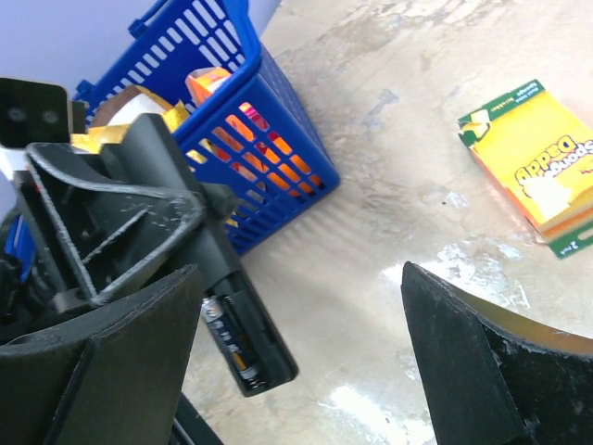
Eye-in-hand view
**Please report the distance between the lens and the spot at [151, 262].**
174mm.

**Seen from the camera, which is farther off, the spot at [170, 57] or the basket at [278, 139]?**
The spot at [170, 57].

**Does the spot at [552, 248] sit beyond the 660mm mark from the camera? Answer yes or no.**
No.

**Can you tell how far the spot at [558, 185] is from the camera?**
263mm.

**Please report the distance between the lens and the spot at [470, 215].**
343mm.

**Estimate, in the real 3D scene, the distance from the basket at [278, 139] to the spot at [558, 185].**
238mm.

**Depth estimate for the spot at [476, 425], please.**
84mm.

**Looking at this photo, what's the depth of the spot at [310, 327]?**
396mm.

